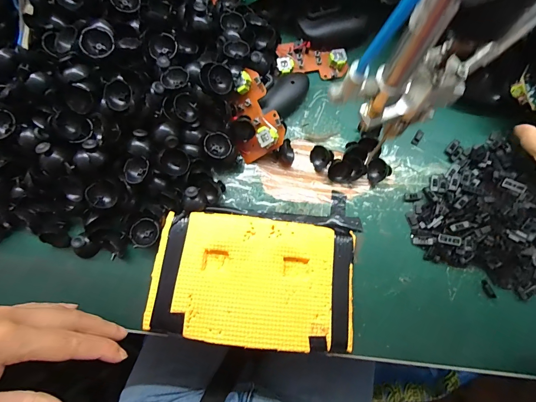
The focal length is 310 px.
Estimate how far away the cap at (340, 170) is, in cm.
33.6
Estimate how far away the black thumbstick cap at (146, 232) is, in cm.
31.0
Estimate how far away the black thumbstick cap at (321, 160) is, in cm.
34.1
